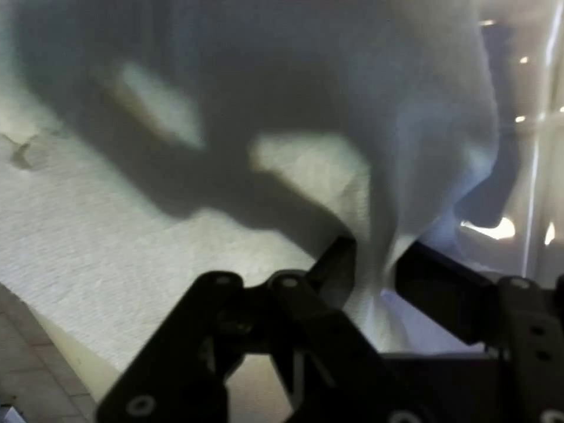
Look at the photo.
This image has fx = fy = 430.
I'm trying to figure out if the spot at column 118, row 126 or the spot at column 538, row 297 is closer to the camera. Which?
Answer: the spot at column 538, row 297
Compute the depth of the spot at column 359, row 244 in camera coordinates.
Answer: 150 millimeters
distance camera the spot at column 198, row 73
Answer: 128 millimeters
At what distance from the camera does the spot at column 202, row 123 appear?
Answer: 136 millimeters
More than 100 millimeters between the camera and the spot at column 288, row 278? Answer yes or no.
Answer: yes
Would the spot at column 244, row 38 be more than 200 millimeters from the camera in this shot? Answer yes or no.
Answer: no
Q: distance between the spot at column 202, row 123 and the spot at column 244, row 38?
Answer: 29 millimeters
